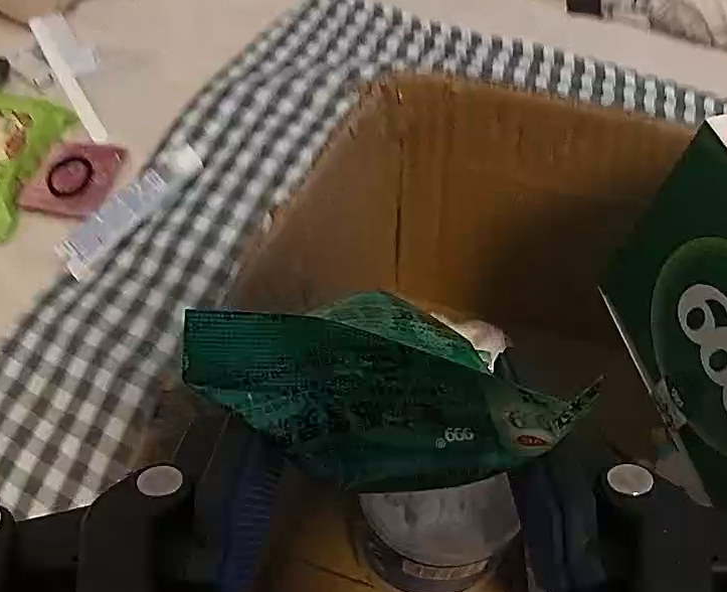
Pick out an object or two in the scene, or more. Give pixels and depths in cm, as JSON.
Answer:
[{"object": "carton", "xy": [516, 162], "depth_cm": 25.0}, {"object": "green sachet", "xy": [375, 394], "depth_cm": 9.5}]

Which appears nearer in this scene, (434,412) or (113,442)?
(434,412)

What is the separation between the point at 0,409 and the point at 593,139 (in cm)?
32.2

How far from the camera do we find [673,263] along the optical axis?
0.143 meters

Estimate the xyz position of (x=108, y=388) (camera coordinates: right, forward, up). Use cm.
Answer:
(-13.5, 30.8, -5.2)

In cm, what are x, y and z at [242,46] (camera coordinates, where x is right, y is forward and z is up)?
(-10.6, 49.8, 21.2)

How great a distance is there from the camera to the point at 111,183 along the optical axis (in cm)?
40.3

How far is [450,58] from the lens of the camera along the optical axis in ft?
1.557

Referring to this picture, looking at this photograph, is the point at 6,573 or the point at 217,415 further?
the point at 217,415

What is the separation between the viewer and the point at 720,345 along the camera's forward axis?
0.133m

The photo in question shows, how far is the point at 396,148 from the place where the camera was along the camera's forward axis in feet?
0.855

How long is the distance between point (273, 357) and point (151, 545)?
0.118 ft

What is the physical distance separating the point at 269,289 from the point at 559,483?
4.87 inches

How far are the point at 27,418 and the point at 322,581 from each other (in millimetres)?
174

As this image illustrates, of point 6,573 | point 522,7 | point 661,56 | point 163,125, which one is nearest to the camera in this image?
point 6,573

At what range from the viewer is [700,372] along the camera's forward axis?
0.142 metres

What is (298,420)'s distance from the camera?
0.095m

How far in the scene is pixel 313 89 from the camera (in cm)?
44.3
